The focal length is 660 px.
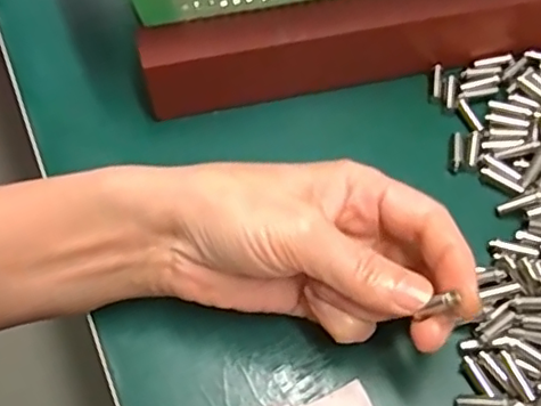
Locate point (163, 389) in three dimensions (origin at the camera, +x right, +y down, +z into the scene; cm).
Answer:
(-4.3, 7.5, 26.0)

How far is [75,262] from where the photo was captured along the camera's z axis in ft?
0.840

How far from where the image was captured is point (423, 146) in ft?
1.055

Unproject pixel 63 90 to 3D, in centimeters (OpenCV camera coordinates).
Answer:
(-10.8, -5.8, 35.1)

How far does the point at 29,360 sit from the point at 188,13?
1.171 feet

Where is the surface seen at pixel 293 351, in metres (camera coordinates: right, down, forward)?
(0.009, 0.061, 0.266)

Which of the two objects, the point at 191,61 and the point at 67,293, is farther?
the point at 191,61

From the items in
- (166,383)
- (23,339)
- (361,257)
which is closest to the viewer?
(361,257)

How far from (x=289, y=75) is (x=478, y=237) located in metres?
0.122

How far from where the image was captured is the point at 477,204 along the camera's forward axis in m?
0.304

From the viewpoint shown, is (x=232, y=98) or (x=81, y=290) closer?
(x=81, y=290)

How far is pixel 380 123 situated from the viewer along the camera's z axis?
33.2cm

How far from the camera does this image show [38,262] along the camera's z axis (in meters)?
0.258

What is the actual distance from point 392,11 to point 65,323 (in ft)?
1.252

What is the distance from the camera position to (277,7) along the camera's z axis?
1.060 ft

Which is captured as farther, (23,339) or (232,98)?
(23,339)

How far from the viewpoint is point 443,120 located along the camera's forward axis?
0.329m

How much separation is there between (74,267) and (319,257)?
0.324 feet

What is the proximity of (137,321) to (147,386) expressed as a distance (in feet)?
0.091

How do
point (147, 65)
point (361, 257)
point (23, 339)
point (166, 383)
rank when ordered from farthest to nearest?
point (23, 339), point (147, 65), point (166, 383), point (361, 257)

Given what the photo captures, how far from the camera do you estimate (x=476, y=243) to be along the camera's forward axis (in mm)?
293

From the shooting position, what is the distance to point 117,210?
24.6 cm
